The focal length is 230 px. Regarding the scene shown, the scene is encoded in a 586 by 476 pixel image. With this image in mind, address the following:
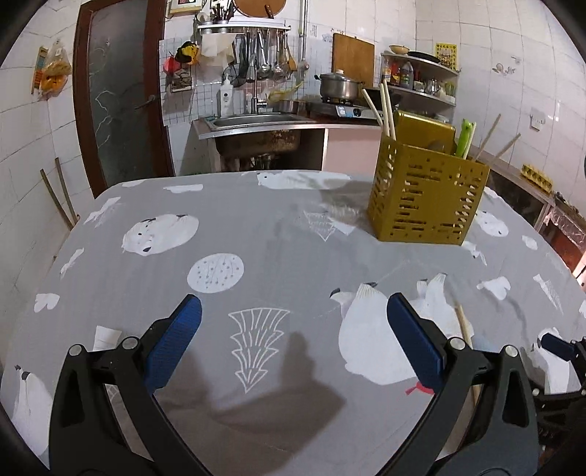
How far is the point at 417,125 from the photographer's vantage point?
0.259 metres

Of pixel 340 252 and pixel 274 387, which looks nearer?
pixel 274 387

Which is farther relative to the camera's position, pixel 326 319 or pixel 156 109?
pixel 156 109

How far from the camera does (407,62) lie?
137.5 cm

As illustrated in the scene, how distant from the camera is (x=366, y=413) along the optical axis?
0.117m

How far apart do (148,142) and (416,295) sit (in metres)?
1.581

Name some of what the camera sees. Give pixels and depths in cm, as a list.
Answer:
- table (256, 220): 30.7 cm
- green utensil (464, 139): 25.0 cm
- yellow holder (427, 203): 24.8 cm

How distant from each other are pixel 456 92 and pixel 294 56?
1.486 meters

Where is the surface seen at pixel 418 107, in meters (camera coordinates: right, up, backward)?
(1.252, 1.257, -1.753)

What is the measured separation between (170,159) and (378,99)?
1.470 metres

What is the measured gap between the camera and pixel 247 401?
126 mm

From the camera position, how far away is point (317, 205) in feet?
1.126

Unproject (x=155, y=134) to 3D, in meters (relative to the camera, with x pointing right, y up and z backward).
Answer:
(-0.880, 0.637, -1.161)

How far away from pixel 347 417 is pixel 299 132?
1170 mm

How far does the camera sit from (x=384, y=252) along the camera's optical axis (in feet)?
0.865

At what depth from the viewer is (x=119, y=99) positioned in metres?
0.910

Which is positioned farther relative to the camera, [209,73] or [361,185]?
[209,73]

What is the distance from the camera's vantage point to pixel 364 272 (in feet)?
0.774
